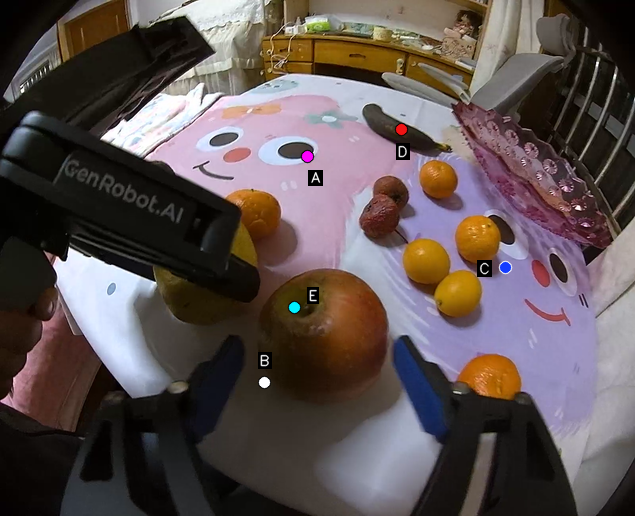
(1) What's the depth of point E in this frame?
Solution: around 10.9 cm
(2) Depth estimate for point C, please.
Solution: around 17.8 cm
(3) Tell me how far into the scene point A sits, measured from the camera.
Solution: around 24.7 cm
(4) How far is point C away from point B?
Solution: around 22.4 cm
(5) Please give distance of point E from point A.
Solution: around 20.0 cm
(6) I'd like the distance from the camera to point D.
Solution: around 25.0 cm
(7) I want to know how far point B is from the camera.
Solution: around 13.5 cm
